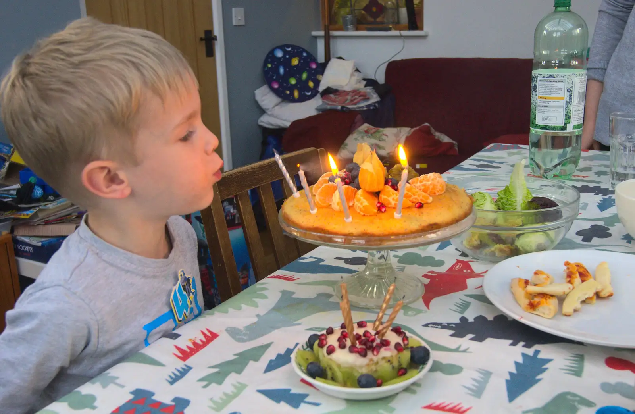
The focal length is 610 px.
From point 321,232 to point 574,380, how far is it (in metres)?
0.37

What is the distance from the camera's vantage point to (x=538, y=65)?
2.04 metres

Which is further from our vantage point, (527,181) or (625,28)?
(625,28)

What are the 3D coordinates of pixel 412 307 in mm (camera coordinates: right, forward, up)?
(147, 934, -154)

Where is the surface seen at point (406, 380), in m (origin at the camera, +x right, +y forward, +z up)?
(0.10, 0.67, -0.19)

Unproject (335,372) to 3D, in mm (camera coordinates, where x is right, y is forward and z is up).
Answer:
(21, 678, -184)

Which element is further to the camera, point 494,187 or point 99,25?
point 494,187

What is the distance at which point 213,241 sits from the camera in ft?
4.11

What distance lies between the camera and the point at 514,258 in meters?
1.01

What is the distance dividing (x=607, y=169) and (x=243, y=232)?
3.63 feet

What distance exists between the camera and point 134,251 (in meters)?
1.01

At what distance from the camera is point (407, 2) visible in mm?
4578

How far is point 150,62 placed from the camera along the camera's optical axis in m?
0.89

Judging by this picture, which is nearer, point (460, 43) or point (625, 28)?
point (625, 28)

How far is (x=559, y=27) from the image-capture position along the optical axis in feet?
6.69

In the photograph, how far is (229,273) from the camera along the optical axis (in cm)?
126

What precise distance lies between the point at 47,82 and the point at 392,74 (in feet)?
12.3

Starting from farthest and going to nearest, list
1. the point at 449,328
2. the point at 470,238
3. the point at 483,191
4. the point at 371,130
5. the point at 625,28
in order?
the point at 371,130 → the point at 625,28 → the point at 483,191 → the point at 470,238 → the point at 449,328

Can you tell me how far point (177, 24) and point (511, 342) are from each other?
3579mm

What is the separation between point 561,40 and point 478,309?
1409 millimetres

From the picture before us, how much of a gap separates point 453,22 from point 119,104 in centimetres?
408

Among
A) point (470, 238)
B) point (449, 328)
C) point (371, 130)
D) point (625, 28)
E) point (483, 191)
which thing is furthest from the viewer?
point (371, 130)

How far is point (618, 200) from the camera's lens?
1.15 metres
